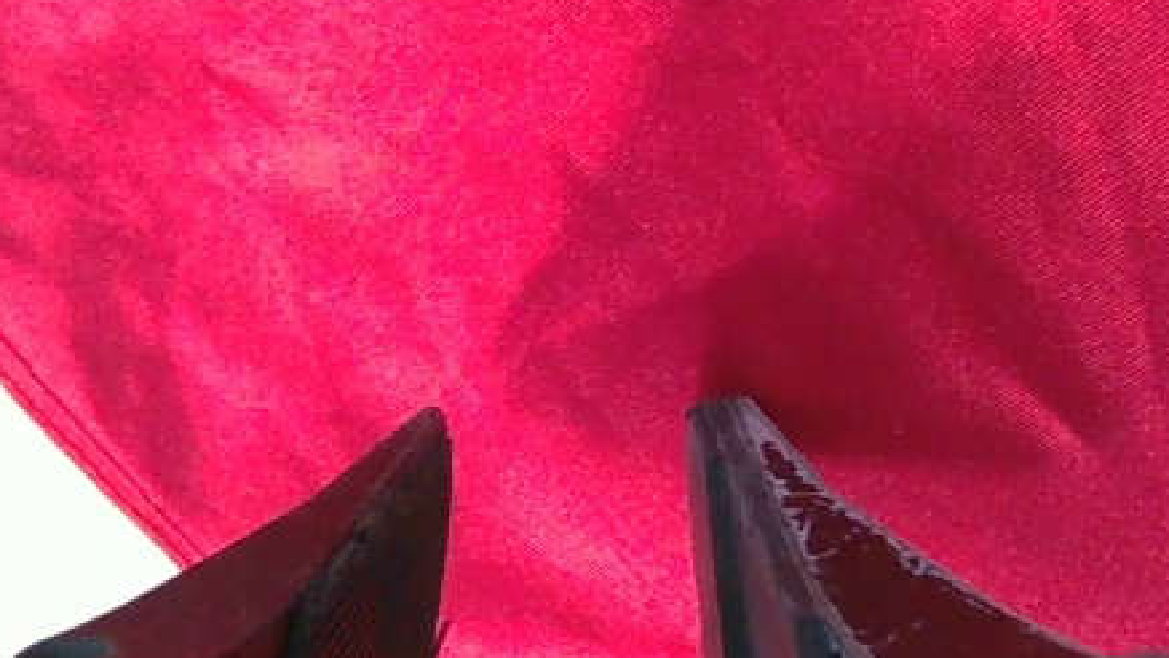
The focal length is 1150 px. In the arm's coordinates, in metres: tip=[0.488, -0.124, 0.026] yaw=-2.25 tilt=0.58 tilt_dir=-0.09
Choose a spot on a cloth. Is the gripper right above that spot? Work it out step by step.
Cloth: at (988, 17)
Where the gripper would land: (614, 390)
Error right in the image ≈ 0.043 m
Error up in the image ≈ 0.054 m
Image right, in the arm's axes = (cos(yaw), sin(yaw)) = (cos(-2.25), sin(-2.25)) = (-0.628, -0.778)
Image up, in the arm's axes = (-sin(yaw), cos(yaw)) = (0.778, -0.628)
Move = error right * image right + error up * image up = 0.043 * (-0.628, -0.778) + 0.054 * (0.778, -0.628) = (0.015, -0.067) m
Goal = tip + move = (0.488, -0.124) + (0.015, -0.067) = (0.503, -0.191) m
Distance to move = sqrt(0.015^2 + (-0.067)^2) = 0.069 m
Lined up (within 0.02 m)? 0.069 >= 0.02, so no
